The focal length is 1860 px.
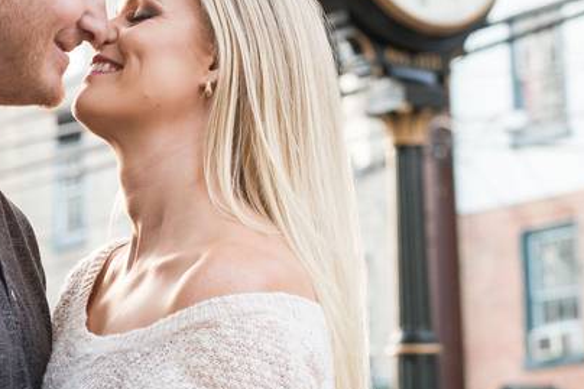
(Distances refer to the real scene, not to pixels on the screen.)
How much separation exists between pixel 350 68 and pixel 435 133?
34.7ft

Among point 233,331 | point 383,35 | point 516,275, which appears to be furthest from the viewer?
point 516,275

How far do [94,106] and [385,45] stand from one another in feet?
17.2

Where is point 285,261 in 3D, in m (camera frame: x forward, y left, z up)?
(3.05, 0.01, -0.11)

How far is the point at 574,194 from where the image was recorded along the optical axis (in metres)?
27.6

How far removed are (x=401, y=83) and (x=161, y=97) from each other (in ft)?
16.9

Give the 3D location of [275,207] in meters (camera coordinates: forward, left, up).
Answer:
(3.16, 0.03, -0.02)

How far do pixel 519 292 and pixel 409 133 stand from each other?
65.7 ft

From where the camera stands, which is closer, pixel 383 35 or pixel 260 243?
pixel 260 243

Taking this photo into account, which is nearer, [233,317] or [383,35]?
[233,317]

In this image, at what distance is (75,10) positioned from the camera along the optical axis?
9.85ft

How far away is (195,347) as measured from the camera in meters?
2.88

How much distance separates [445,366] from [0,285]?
853cm

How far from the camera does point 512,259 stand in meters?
28.3

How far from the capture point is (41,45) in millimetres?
2997

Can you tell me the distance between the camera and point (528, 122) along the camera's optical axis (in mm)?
27773

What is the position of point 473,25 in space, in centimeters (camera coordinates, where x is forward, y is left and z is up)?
(875, -85, 79)

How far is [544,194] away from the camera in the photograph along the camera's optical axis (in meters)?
27.9

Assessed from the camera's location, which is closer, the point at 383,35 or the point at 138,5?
the point at 138,5

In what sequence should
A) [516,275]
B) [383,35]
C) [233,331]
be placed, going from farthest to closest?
[516,275] > [383,35] > [233,331]

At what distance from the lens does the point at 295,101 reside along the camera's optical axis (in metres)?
3.26

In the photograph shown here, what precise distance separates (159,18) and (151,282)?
50cm

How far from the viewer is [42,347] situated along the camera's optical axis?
3148 millimetres
